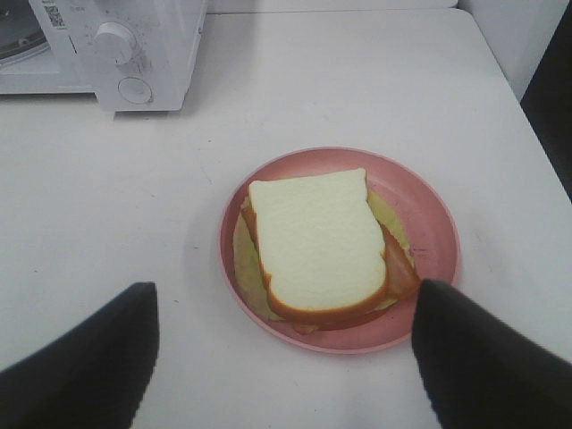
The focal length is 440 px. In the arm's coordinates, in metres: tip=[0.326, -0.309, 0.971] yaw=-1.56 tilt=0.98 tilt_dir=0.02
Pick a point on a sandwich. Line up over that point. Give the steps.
Sandwich: at (317, 246)
Going straight down, the gripper lands: below the image
Offset right in the image ≈ 0.026 m
Offset up in the image ≈ 0.125 m
Image right, in the arm's axes = (cos(yaw), sin(yaw)) = (cos(-1.56), sin(-1.56)) = (0.011, -1.000)
Image up, in the arm's axes = (-sin(yaw), cos(yaw)) = (1.000, 0.011)
Move = offset right × image right + offset up × image up = 0.026 × (0.011, -1.000) + 0.125 × (1.000, 0.011) = (0.125, -0.025) m
New position = tip + move = (0.326, -0.309) + (0.125, -0.025) = (0.451, -0.334) m
Distance to move = √(0.125² + (-0.025)²) = 0.127 m
Already lined up (within 0.02 m)? 0.127 ≥ 0.02, so no
